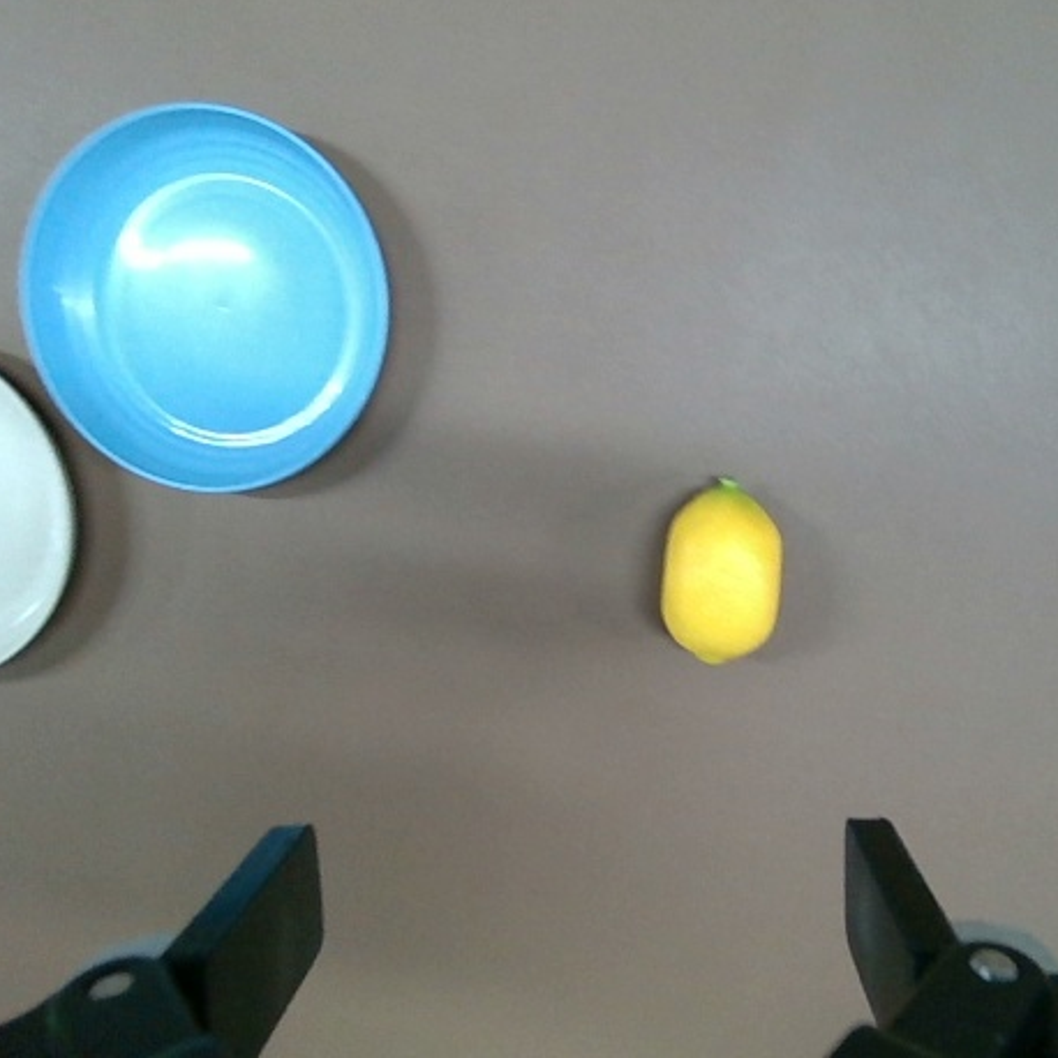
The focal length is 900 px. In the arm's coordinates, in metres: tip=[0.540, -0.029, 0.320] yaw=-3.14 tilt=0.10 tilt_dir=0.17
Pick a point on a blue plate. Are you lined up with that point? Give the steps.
Blue plate: at (209, 296)
Where the gripper would land: (671, 554)
Error right in the image ≈ -0.251 m
Error up in the image ≈ 0.132 m
Image right, in the arm's axes = (cos(yaw), sin(yaw)) = (cos(-3.14), sin(-3.14)) = (-1.000, -0.002)
Image up, in the arm's axes = (-sin(yaw), cos(yaw)) = (0.002, -1.000)
Move = error right × image right + error up × image up = -0.251 × (-1.000, -0.002) + 0.132 × (0.002, -1.000) = (0.251, -0.131) m
Target = tip + move = (0.540, -0.029) + (0.251, -0.131) = (0.791, -0.160) m
Distance to move = √(0.251² + (-0.131)²) = 0.283 m
Lined up (within 0.02 m)? 0.283 ≥ 0.02, so no
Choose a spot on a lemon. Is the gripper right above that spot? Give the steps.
Lemon: at (721, 555)
Where the gripper would land: (671, 554)
Error right in the image ≈ 0.025 m
Error up in the image ≈ 0.002 m
Image right, in the arm's axes = (cos(yaw), sin(yaw)) = (cos(-3.14), sin(-3.14)) = (-1.000, -0.002)
Image up, in the arm's axes = (-sin(yaw), cos(yaw)) = (0.002, -1.000)
Move = error right × image right + error up × image up = 0.025 × (-1.000, -0.002) + 0.002 × (0.002, -1.000) = (-0.025, -0.002) m
Target = tip + move = (0.540, -0.029) + (-0.025, -0.002) = (0.515, -0.031) m
Distance to move = √((-0.025)² + (-0.002)²) = 0.025 m
Lined up (within 0.02 m)? 0.025 ≥ 0.02, so no
